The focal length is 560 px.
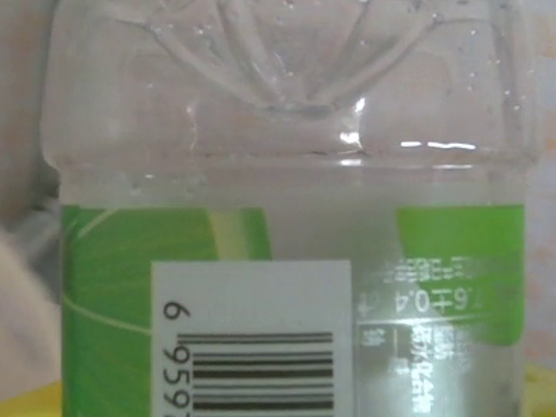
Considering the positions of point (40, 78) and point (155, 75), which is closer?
point (155, 75)

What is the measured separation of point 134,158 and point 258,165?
15 millimetres

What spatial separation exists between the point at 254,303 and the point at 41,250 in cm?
65.5

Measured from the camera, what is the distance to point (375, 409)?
0.06 m

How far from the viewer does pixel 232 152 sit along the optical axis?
2.54 inches

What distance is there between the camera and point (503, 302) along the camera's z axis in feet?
0.20

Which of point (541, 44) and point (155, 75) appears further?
point (541, 44)

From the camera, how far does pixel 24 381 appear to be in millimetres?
278

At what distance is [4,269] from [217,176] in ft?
0.81

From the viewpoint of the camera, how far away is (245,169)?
6.2 cm

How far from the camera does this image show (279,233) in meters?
0.06

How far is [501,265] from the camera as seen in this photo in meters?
0.06

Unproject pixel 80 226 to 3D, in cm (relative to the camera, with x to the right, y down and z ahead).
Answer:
(-2.2, 0.2, 6.1)

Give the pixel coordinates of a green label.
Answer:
(116,369)

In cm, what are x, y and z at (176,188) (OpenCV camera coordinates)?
(-1.1, -0.2, 6.1)

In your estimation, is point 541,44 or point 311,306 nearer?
point 311,306

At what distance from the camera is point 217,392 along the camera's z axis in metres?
0.06
